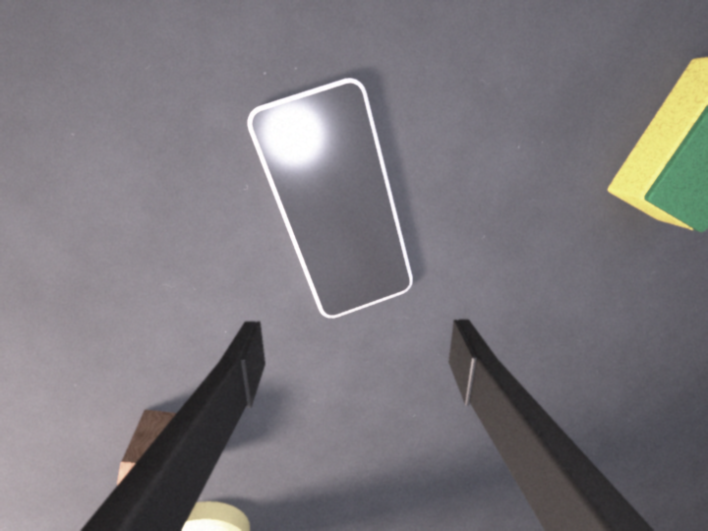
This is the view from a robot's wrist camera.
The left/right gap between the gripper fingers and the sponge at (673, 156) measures 9 in to the right.
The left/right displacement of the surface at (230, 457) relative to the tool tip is 4 in to the left.
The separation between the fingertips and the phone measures 6 in.
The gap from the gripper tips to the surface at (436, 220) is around 7 in.
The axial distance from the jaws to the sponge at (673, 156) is 6 in.
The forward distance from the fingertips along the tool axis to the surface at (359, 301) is 6 in.
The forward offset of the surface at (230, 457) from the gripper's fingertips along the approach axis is 5 in.
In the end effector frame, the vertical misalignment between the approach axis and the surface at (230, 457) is 9 in down.
